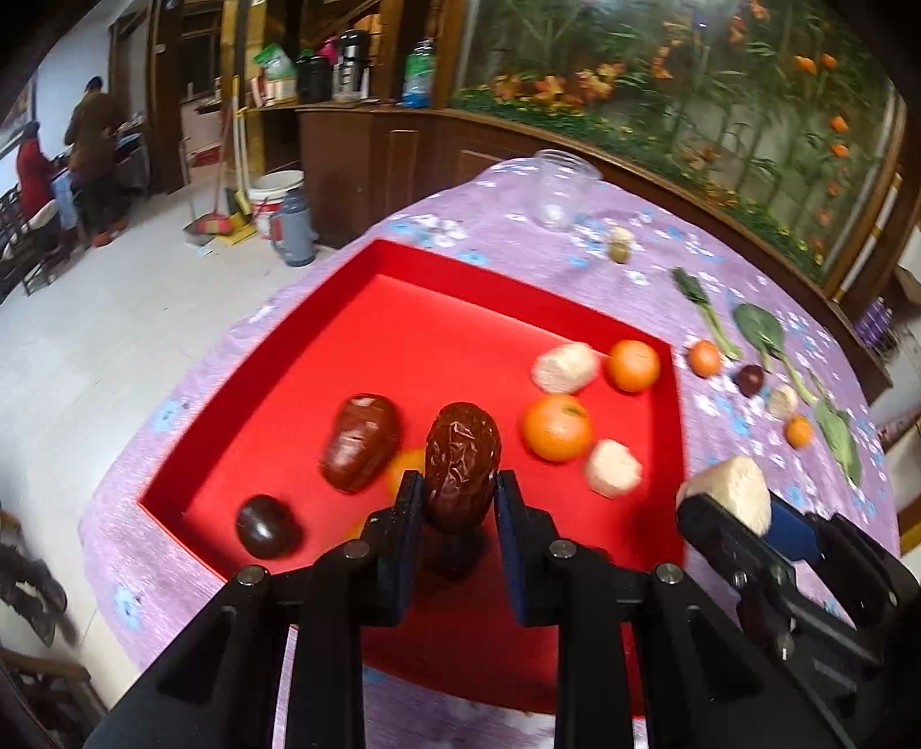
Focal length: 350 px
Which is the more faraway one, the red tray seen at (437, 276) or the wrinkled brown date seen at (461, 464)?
red tray
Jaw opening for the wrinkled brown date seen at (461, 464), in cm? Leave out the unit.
2.4
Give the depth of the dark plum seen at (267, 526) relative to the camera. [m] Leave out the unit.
0.121
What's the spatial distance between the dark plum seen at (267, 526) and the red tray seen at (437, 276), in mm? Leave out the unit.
202
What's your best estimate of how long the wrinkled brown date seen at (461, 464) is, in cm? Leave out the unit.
4.5
